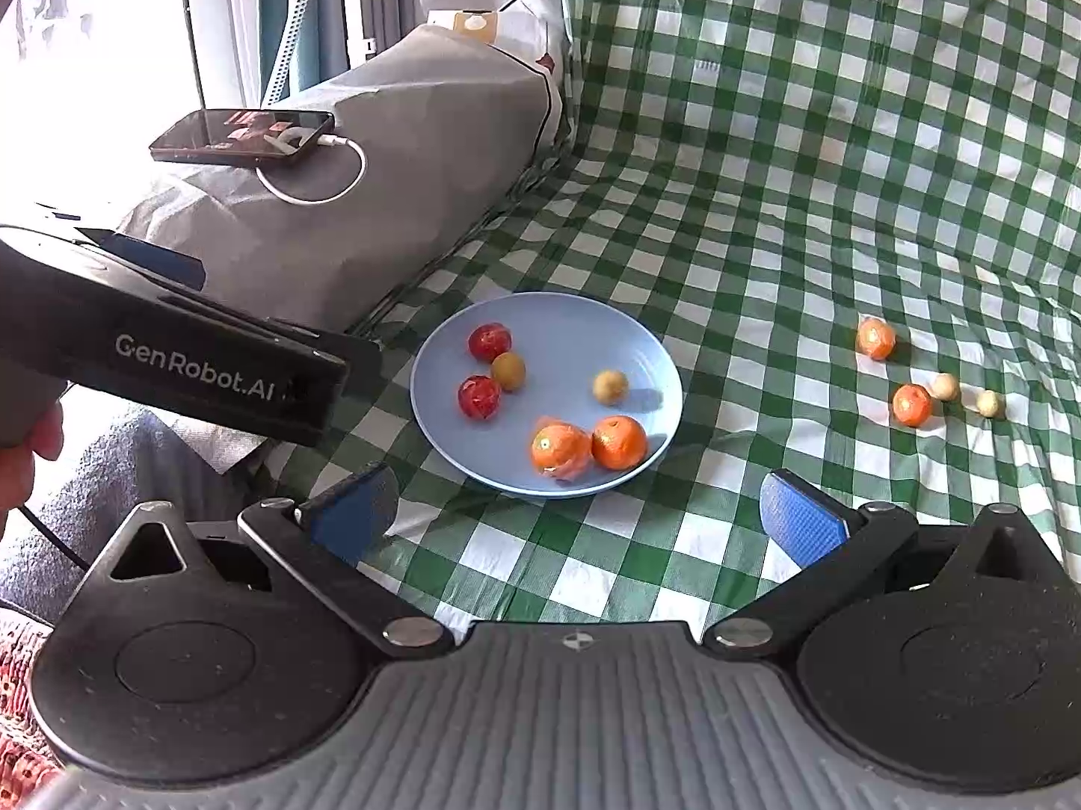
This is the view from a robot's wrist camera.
- the red fruit at pixel (480, 393) to the blue plate at pixel (567, 339) straight line: 10.1 centimeters.
- nearest to cam (the checked cloth|the tan round fruit at pixel (509, 369)): The tan round fruit.
- true width of the blue plate: 19.5 centimeters.
- farthest of the red fruit at pixel (480, 393) and the blue plate: The blue plate.
